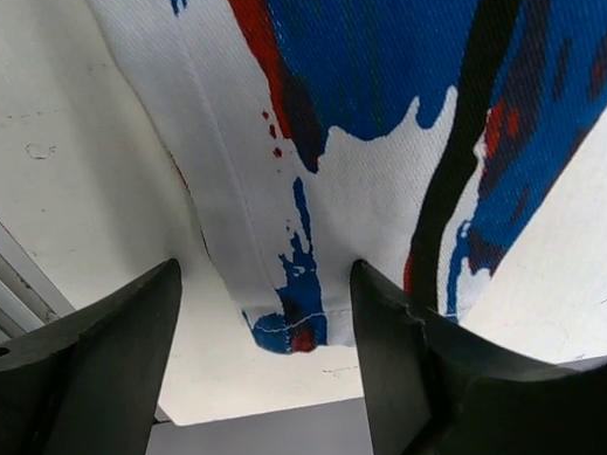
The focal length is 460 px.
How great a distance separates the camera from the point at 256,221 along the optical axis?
126 mm

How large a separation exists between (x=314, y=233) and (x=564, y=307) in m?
0.124

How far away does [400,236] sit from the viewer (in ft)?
0.448

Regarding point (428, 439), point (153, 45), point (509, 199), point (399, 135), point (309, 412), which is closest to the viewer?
point (428, 439)

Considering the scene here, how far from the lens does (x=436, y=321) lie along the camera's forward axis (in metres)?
0.093

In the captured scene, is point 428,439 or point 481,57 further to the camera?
point 481,57

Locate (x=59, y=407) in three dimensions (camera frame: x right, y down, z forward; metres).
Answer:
(-0.036, 0.026, 0.065)

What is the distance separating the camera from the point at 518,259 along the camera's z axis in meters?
0.165

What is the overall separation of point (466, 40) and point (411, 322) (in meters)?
0.059

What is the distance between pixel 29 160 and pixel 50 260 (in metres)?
0.040

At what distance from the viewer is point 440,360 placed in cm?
6.8

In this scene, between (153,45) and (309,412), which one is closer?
(153,45)

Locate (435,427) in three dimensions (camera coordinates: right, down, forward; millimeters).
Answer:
(18, 27, 64)

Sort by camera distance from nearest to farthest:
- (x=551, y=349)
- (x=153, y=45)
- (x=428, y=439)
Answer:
1. (x=428, y=439)
2. (x=153, y=45)
3. (x=551, y=349)

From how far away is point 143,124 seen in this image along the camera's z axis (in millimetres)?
108

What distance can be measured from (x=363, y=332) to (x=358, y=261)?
0.027m

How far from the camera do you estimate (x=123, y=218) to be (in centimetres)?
12.9

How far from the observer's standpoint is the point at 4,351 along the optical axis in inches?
2.74

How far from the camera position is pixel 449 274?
154mm

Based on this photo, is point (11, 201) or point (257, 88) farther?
point (11, 201)

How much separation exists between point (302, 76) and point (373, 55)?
0.015 m

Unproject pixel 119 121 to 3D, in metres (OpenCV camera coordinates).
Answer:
(-0.044, -0.026, 0.107)

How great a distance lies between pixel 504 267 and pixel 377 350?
0.088m
